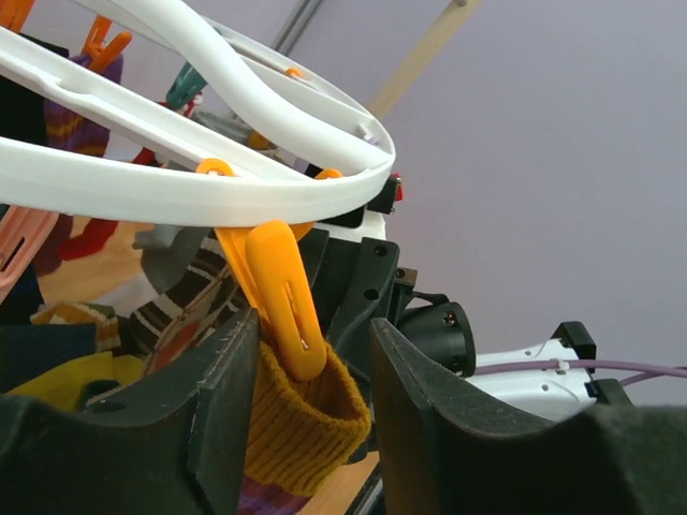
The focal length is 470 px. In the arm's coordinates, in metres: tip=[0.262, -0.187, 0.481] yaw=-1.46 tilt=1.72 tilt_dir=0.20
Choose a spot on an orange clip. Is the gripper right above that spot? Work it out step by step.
Orange clip: pixel (260, 249)
Going straight down, the gripper lands at: (311, 319)
Gap right in the image ≈ -0.027 m
Gap up in the image ≈ 0.000 m
Image right, in the arm's axes = (cos(yaw), sin(yaw)) = (cos(-1.46), sin(-1.46)) = (0.111, -0.994)
Image up, in the arm's axes = (-sin(yaw), cos(yaw)) = (0.994, 0.111)
Move = gap right · image right + gap up · image up = -0.027 · (0.111, -0.994) + 0.000 · (0.994, 0.111) = (-0.003, 0.027) m
Goal = tip + move = (0.262, -0.187) + (-0.003, 0.027) = (0.259, -0.160) m
Distance to move = √((-0.003)² + 0.027²) = 0.027 m
Lined up (within 0.02 m)? 0.027 ≥ 0.02, so no
